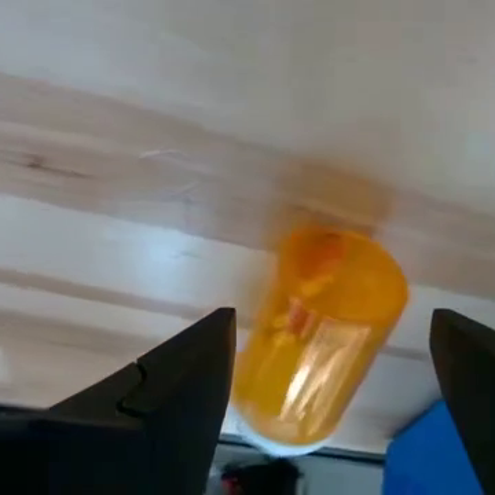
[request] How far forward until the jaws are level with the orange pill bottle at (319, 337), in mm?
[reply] Around 7 mm forward.
